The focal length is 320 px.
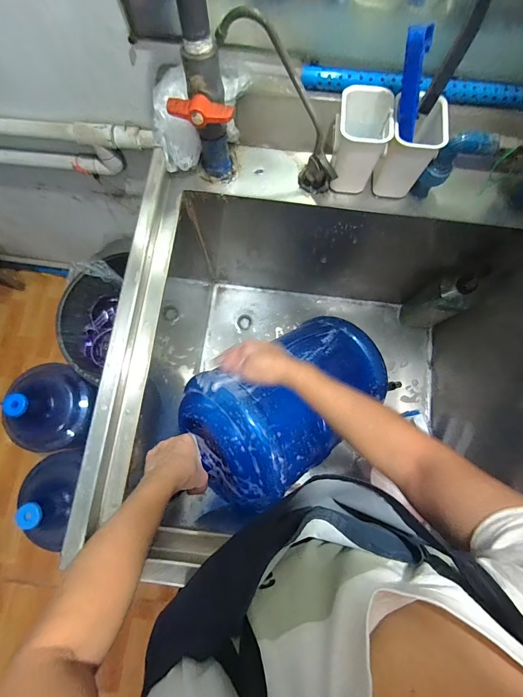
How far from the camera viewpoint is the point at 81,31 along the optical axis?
522 mm

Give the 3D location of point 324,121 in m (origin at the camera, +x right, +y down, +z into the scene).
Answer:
(0.100, -0.360, 0.515)

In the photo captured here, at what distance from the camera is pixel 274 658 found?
0.639 ft

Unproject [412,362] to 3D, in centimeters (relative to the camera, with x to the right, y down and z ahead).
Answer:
(40.6, 3.9, 87.1)

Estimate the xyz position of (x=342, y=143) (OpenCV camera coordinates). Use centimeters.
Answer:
(11.5, -28.8, 45.7)

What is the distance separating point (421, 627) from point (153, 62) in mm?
768

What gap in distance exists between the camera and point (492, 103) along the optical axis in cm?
48.9

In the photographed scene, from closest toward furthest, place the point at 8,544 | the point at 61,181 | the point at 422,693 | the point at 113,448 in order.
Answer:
the point at 422,693, the point at 113,448, the point at 61,181, the point at 8,544

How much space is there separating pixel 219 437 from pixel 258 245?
2.095 ft

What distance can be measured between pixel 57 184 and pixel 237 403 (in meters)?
0.829

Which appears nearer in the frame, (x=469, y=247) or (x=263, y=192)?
(x=263, y=192)

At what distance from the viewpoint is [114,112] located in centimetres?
62.8

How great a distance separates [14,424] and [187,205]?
803mm

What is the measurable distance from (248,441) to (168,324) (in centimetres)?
57.9

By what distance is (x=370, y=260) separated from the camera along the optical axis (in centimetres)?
91.8

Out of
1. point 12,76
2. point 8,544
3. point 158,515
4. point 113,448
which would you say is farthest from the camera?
point 8,544

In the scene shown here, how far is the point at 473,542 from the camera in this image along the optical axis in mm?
278

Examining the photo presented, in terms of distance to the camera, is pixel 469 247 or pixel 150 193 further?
pixel 469 247

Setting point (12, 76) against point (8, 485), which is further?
point (8, 485)

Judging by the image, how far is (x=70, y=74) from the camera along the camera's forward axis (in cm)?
58.2

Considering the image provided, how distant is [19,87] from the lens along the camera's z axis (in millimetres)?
618

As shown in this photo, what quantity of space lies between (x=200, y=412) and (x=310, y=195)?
1.314 ft

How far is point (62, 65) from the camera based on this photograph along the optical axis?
1.873 feet
